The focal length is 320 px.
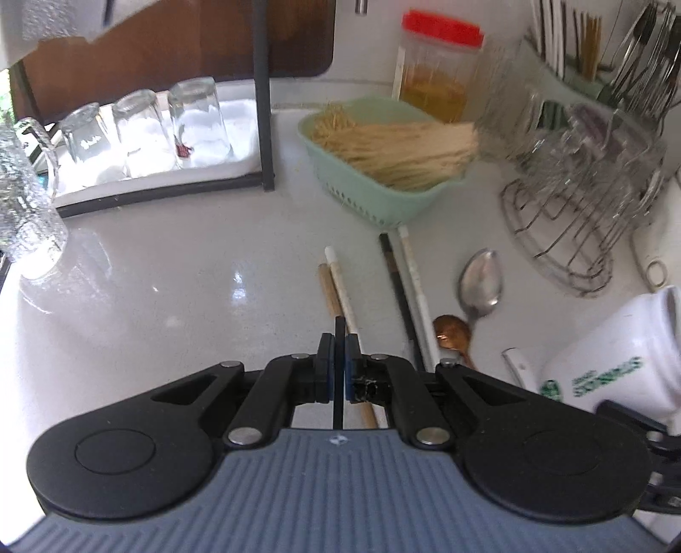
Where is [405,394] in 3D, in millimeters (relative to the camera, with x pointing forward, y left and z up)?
(79, -17, -33)

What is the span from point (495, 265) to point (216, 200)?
255 millimetres

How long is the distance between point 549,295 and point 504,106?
0.750ft

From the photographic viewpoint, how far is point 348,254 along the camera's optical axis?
10.26 inches

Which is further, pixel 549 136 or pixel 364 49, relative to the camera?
pixel 364 49

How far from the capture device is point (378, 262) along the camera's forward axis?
25.8 centimetres

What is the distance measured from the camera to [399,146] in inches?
9.66

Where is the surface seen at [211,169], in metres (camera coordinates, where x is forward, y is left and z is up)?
(0.277, 0.123, 0.094)

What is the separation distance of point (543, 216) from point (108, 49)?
1.696 ft

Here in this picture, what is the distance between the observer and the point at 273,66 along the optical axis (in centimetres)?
26.7

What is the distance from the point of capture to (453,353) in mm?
216

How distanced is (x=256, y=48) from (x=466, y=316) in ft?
0.843

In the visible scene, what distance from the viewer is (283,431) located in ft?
0.201

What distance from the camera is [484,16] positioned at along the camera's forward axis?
0.932 feet

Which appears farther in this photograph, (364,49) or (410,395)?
(364,49)

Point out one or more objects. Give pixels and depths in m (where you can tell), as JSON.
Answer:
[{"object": "copper spoon", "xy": [453, 336], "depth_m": 0.222}, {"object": "cutlery holder", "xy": [605, 64]}, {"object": "silver spoon", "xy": [480, 283], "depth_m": 0.233}, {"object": "tray", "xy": [244, 135], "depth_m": 0.330}, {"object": "thin black chopstick", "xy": [339, 374]}, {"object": "red-lidded jar", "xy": [439, 68], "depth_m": 0.281}]

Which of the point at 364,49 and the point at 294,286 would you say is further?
the point at 364,49

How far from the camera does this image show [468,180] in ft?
1.108
